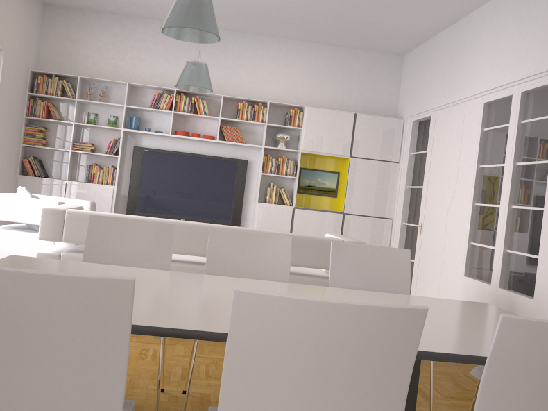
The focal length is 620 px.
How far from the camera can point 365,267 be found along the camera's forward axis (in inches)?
140

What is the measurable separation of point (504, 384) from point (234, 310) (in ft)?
2.35

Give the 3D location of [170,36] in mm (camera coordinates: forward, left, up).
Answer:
(4640, 789, 1285)

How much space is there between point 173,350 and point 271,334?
298 cm

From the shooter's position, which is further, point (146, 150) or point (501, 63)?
point (146, 150)

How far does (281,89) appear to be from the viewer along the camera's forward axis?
919cm

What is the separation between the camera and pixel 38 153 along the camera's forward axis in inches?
343

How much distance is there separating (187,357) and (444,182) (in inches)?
169

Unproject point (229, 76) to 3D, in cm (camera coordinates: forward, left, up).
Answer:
(910, 67, 191)

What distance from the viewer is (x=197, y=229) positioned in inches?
194

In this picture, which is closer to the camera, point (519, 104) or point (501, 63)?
point (519, 104)

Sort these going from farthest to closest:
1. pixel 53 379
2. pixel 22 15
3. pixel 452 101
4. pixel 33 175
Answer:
1. pixel 33 175
2. pixel 22 15
3. pixel 452 101
4. pixel 53 379

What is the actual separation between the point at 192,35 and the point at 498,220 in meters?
3.37

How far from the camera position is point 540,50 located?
5.50 meters

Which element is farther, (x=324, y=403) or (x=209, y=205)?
(x=209, y=205)

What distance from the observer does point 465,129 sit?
6886 mm

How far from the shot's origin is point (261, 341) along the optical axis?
1473 millimetres

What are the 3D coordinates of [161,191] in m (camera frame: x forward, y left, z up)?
(8.87, 1.63, 0.20)

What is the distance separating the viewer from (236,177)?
898 cm

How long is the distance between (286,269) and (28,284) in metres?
2.20

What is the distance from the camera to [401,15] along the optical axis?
7.47m

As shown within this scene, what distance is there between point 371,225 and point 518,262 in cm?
354

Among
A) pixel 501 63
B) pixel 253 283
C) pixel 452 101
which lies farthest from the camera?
pixel 452 101
